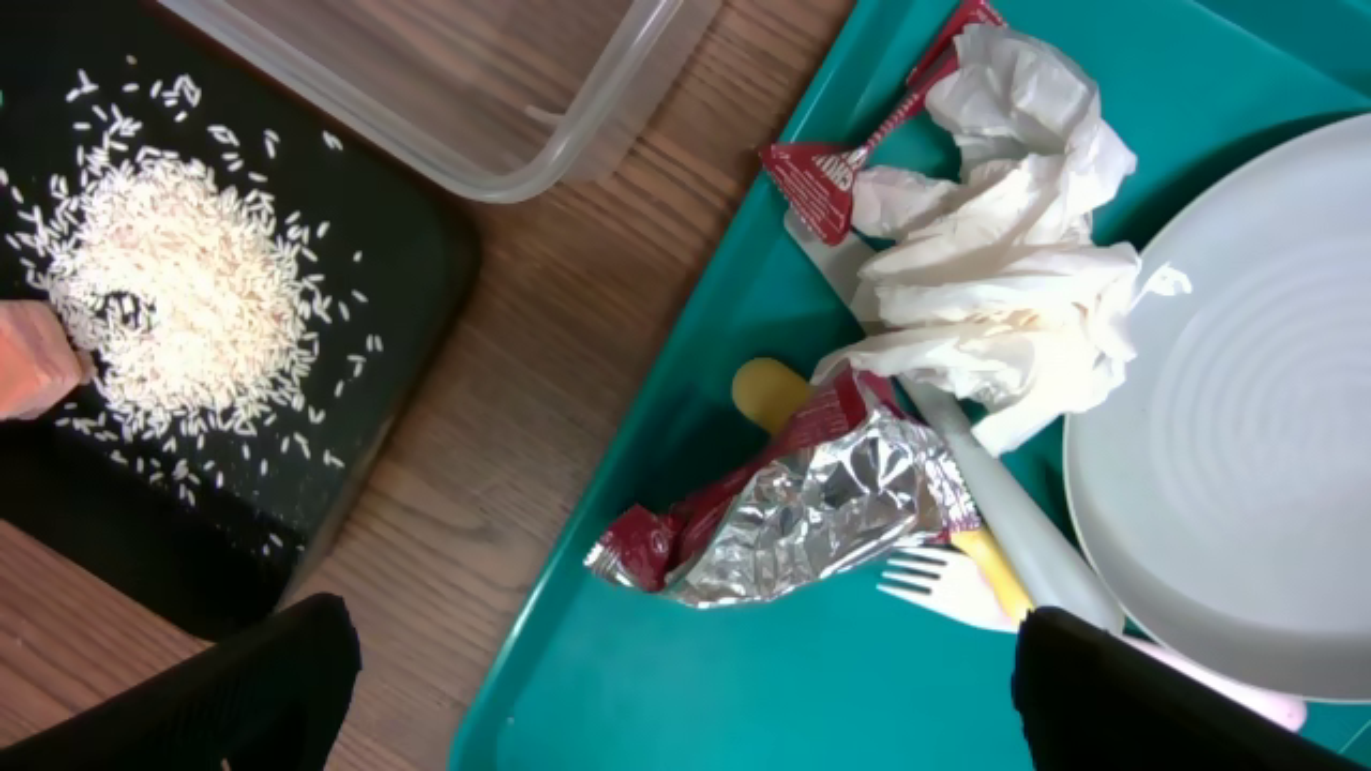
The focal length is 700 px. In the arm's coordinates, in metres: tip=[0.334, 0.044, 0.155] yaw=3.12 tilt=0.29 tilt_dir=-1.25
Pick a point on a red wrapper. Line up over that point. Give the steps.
Red wrapper: pixel (650, 545)
Where the gripper would land: (728, 401)
Offset right in the picture ≈ -0.023 m
Offset up in the picture ≈ -0.042 m
Picture right, in the arm's axes = (cos(yaw), sin(yaw)) = (cos(3.12), sin(3.12)) = (-1.000, 0.022)
Picture up, in the arm's axes = (-sin(yaw), cos(yaw)) = (-0.022, -1.000)
Move = offset right × picture right + offset up × picture up = -0.023 × (-1.000, 0.022) + (-0.042) × (-0.022, -1.000) = (0.024, 0.041) m
Goal = tip + move = (0.334, 0.044) + (0.024, 0.041) = (0.358, 0.085) m
Length of the move = √(0.024² + 0.041²) = 0.048 m
Lined up before the move (within 0.02 m)? 0.048 ≥ 0.02, so no
